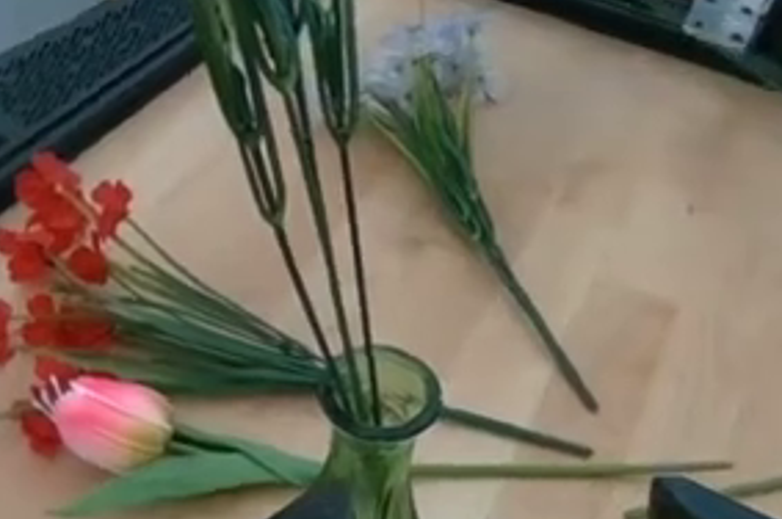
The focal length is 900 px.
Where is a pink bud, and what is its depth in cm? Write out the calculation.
Location: (111, 412)
Edge pixels: (64, 444), (160, 396)
Size in pixels = √((160 - 64)² + (444 - 396)²) = 107 px
True size ≈ 4.2 cm
Depth = focal length × true size / size in pixels = 900 × 4.2 / 107 = 35.3 cm
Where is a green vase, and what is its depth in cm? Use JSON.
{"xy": [368, 459], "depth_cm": 26.9}
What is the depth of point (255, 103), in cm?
19.6
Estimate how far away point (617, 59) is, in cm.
68.4
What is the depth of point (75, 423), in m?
0.356
